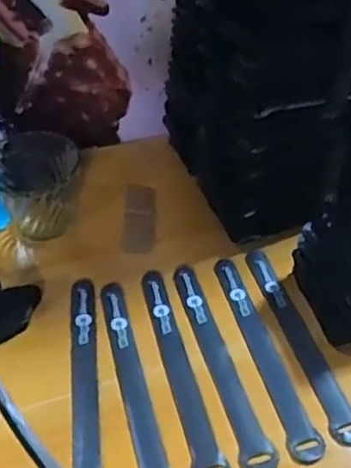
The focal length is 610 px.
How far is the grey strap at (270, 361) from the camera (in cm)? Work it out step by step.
Opposite edges: (228, 259), (313, 462)
Real span ≈ 17.9 cm
Span in the image = √((313 − 228)² + (462 − 259)²) = 220 px
Distance = focal length × real span ÷ span in the image = 610 × 17.9 ÷ 220 = 49.6 cm
